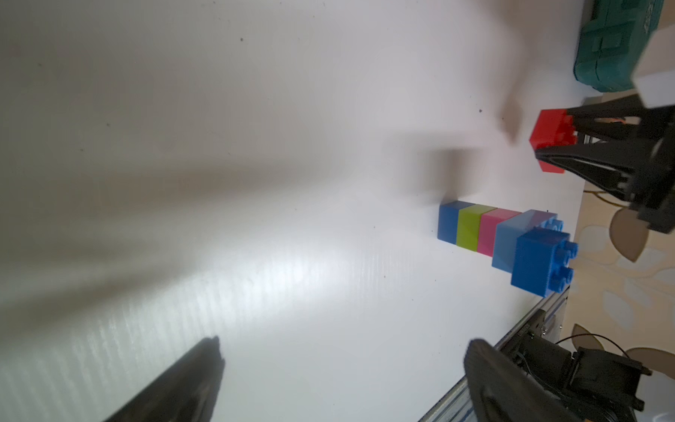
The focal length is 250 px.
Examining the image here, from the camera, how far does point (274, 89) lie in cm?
12.8

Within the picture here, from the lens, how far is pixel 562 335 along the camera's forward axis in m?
0.643

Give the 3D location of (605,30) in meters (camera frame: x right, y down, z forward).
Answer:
(0.366, -0.230, 0.330)

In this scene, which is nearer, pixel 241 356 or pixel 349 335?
pixel 241 356

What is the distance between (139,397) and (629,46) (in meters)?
0.558

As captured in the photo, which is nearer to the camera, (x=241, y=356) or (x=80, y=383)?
(x=80, y=383)

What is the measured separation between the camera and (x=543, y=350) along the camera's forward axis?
401 millimetres

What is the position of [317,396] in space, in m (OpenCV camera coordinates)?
(-0.015, 0.128, 0.187)

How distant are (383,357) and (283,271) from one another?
0.136 metres

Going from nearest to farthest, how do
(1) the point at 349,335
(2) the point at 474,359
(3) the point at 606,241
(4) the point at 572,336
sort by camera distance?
(2) the point at 474,359 < (1) the point at 349,335 < (3) the point at 606,241 < (4) the point at 572,336

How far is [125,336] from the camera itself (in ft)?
0.372

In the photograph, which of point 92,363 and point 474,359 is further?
point 92,363

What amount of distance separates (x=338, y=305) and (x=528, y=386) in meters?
0.126

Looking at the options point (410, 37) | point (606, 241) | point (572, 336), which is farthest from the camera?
point (572, 336)

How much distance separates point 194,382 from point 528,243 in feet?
0.598

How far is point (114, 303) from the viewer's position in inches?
4.29

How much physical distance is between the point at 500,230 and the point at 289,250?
14.7cm

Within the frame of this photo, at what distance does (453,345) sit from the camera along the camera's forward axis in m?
0.301

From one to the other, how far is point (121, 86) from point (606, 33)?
537 mm

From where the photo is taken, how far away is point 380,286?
0.203 metres

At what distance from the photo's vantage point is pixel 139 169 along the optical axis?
105 millimetres

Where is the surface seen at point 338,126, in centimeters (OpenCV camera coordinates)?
(0.1, -4.8, 15.2)

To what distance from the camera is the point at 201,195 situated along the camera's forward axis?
11.9 cm
